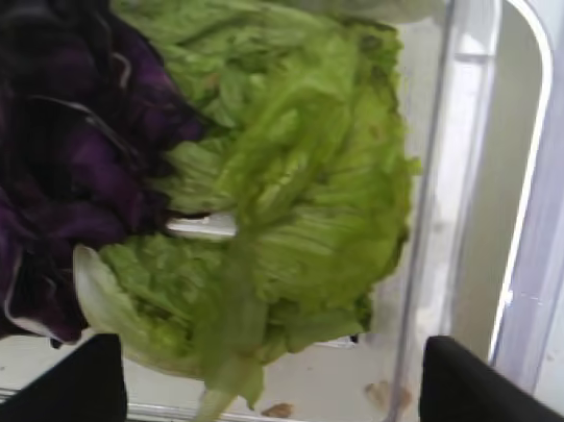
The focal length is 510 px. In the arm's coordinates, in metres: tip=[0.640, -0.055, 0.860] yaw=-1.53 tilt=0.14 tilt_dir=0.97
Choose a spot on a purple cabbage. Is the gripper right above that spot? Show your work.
Purple cabbage: at (32, 156)
Going straight down, the gripper lands at: (289, 292)
Error right in the picture ~ -0.082 m
Error up in the picture ~ 0.041 m
Picture right, in the arm's axes = (cos(yaw), sin(yaw)) = (cos(-1.53), sin(-1.53)) = (0.041, -0.999)
Picture up, in the arm's axes = (-sin(yaw), cos(yaw)) = (0.999, 0.041)
Move = error right * picture right + error up * picture up = -0.082 * (0.041, -0.999) + 0.041 * (0.999, 0.041) = (0.038, 0.084) m
New position = tip + move = (0.640, -0.055) + (0.038, 0.084) = (0.678, 0.029) m
Distance to move = sqrt(0.038**2 + 0.084**2) = 0.092 m
Lined up (within 0.02 m)? 0.092 >= 0.02, so no
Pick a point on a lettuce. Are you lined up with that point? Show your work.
Lettuce: at (282, 199)
Going straight down, the gripper lands at: (289, 292)
Error right in the picture ~ -0.004 m
Error up in the picture ~ 0.028 m
Picture right, in the arm's axes = (cos(yaw), sin(yaw)) = (cos(-1.53), sin(-1.53)) = (0.041, -0.999)
Picture up, in the arm's axes = (-sin(yaw), cos(yaw)) = (0.999, 0.041)
Move = error right * picture right + error up * picture up = -0.004 * (0.041, -0.999) + 0.028 * (0.999, 0.041) = (0.028, 0.005) m
New position = tip + move = (0.640, -0.055) + (0.028, 0.005) = (0.668, -0.050) m
Distance to move = sqrt(0.028**2 + 0.005**2) = 0.028 m
Lined up (within 0.02 m)? 0.028 >= 0.02, so no
